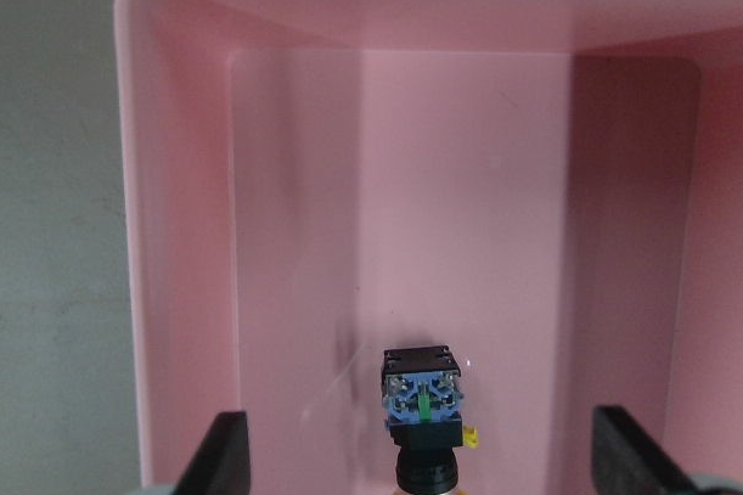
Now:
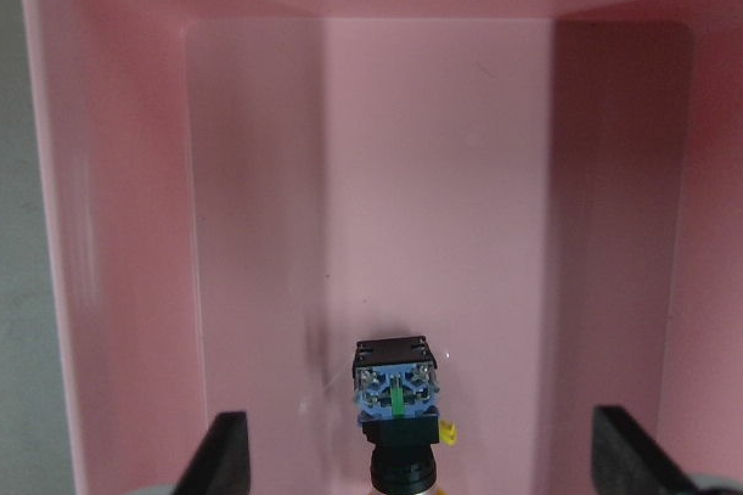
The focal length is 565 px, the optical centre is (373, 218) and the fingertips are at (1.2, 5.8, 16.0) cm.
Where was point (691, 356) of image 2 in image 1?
[696, 365]
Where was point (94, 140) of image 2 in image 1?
[166, 162]
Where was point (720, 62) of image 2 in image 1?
[726, 96]
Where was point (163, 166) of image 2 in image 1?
[212, 182]
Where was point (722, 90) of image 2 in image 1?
[728, 121]
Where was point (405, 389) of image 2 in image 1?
[431, 396]
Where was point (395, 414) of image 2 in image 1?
[422, 418]
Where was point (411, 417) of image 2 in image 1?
[437, 421]
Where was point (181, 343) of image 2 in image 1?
[221, 350]
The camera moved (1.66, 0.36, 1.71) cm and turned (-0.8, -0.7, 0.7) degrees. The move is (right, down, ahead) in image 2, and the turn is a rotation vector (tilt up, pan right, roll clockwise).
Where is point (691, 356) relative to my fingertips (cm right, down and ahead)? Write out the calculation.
In image 1: (696, 365)
Lens distortion: small
With the camera's turn undone = (696, 365) rotated by (0.8, 0.7, -0.7) degrees = (706, 354)
Shift in x = 706 - 691 = 15 px
Pixels from centre = 706 - 373 = 333 px
Depth = (focal length · move right - pixels from centre · move ahead) / shift = (565 · 1.66 - 333 · 1.71) / 15 = (937.9 - 569.43) / 15 = 368.47 / 15 = 24.6 cm
Right of the camera = (x - centre x) · depth / focal length = (691 - 373) · 24.6 / 565 = 13.8 cm
Down from the camera = (y - centre y) · depth / focal length = (356 - 218) · 24.6 / 565 = 6.0 cm
From the fingertips = (right, down, depth) - fingertips = (13.8, 6.0, 24.6) - (1.2, 5.8, 16.0) = (12.6, 0.2, 8.6) cm
Would the fingertips close on that exact spot? no
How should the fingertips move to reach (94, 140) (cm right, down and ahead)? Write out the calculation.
In image 1: (166, 162)
Lens distortion: small
With the camera's turn undone = (166, 162) rotated by (0.8, 0.7, -0.7) degrees = (173, 157)
Shift in x = 173 - 94 = 79 px
Pixels from centre = 173 - 373 = -200 px
Depth = (focal length · move right - pixels from centre · move ahead) / shift = (565 · 1.66 - (-200) · 1.71) / 79 = (937.9 - (-342)) / 79 = 1279.9 / 79 = 16.2 cm
Right of the camera = (x - centre x) · depth / focal length = (94 - 373) · 16.2 / 565 = -8.0 cm
Down from the camera = (y - centre y) · depth / focal length = (140 - 218) · 16.2 / 565 = -2.2 cm
From the fingertips = (right, down, depth) - fingertips = (-8.0, -2.2, 16.2) - (1.2, 5.8, 16.0) = (-9.2, -8.0, 0.2) cm
Would the fingertips close on that exact spot? no
